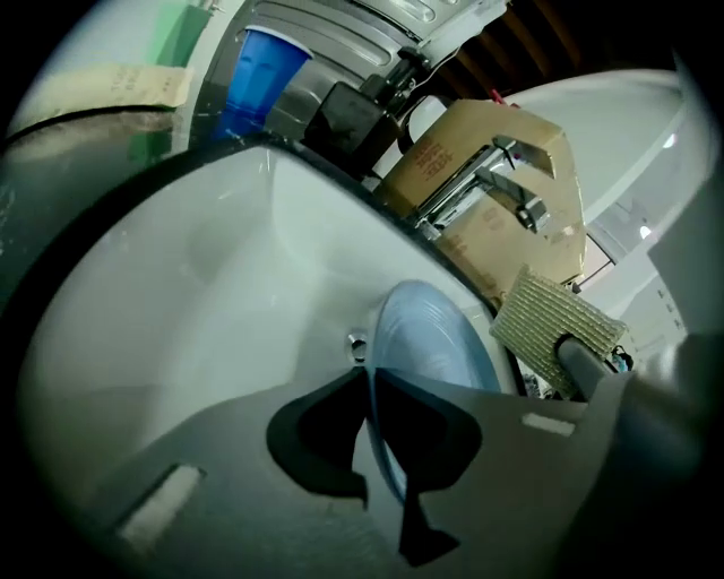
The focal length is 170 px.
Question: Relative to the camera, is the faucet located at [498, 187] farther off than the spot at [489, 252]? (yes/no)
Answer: no

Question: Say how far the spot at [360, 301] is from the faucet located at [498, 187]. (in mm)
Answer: My estimate is 236 mm.

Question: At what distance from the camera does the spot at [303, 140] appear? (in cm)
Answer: 14 cm.

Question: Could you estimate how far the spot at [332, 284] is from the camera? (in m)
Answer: About 0.24 m from the camera.

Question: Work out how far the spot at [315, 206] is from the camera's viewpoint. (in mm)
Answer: 174 mm or so.

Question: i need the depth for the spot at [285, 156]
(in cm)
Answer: 13 cm or so.

